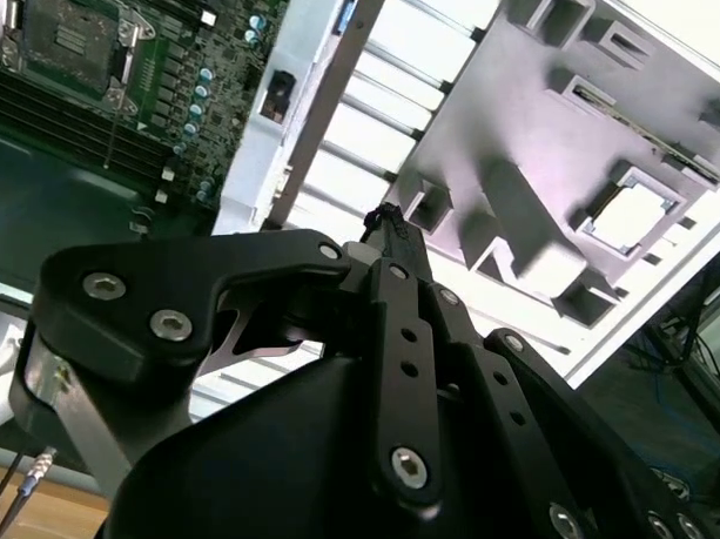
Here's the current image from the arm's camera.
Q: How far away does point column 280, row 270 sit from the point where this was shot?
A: Approx. 4.0 inches.
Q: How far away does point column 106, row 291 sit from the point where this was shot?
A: Approx. 2.9 inches.
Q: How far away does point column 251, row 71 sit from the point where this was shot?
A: Approx. 12.5 inches.
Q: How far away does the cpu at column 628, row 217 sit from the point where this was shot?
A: Approx. 14.2 inches.
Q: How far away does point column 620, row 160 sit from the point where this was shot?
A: Approx. 13.9 inches.
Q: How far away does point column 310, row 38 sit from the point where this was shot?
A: Approx. 6.7 inches.
